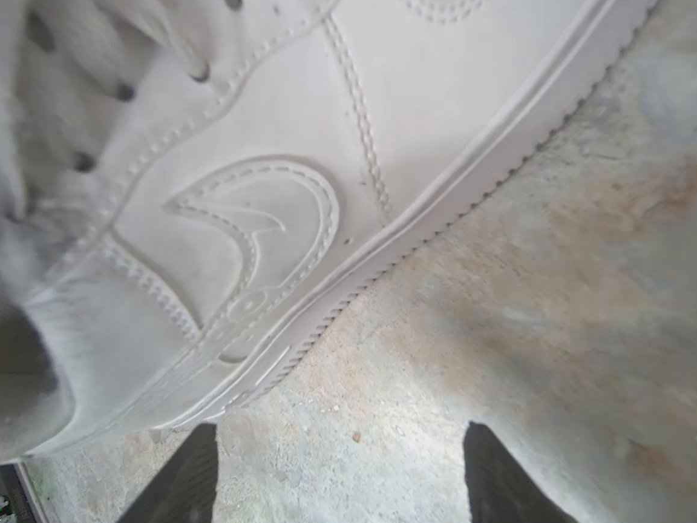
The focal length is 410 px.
**Question:** Robot, how far up or down in your own frame do you need to shift to line up with the shoe at (258, 118)? Use millimeters. Roughly is fine. Return JSON. Count up as positive.
**Answer:** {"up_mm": 65}

**Question:** Tell me the along-axis distance from the gripper's tips to the shoe at (258, 118). Use millimeters. Roughly is fine. Return JSON.
**Answer:** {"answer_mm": 25}

**Question:** What side-to-side motion aligns the claw with the shoe at (258, 118)? Use millimeters. Roughly is fine. Return JSON. Count right as positive.
**Answer:** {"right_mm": -18}

